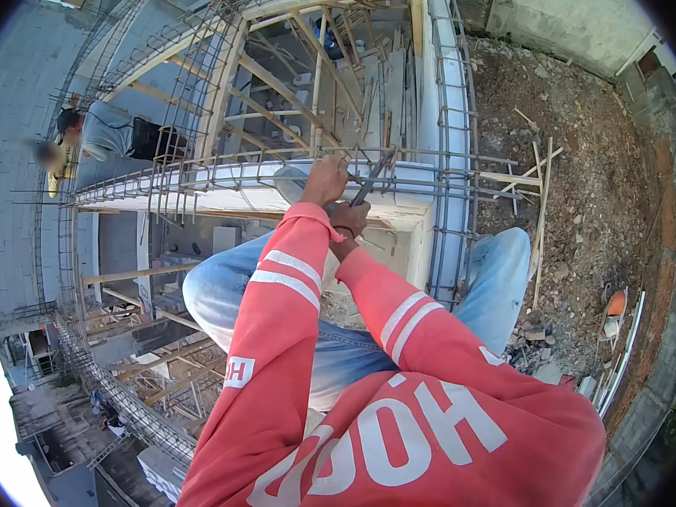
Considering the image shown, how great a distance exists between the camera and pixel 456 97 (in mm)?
608

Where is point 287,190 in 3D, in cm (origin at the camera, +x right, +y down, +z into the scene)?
(-13.5, -16.9, 66.8)

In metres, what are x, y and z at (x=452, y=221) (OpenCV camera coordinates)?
(0.300, -0.083, 0.628)

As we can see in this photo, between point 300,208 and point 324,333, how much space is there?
21.5 cm

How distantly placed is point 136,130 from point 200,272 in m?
1.989

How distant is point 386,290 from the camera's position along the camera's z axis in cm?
40.8

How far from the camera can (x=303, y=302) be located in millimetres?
329

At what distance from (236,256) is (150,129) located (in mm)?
1969

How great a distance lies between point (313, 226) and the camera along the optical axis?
0.392 m

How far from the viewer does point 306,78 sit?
451.3cm

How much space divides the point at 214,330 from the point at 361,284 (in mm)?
248

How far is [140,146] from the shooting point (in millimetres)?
1509

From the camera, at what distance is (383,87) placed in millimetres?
3937

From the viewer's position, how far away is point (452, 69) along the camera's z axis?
0.596 meters

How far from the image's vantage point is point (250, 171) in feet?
2.537

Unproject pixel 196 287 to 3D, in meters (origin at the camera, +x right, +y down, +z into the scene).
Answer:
(-0.216, 0.052, 0.355)
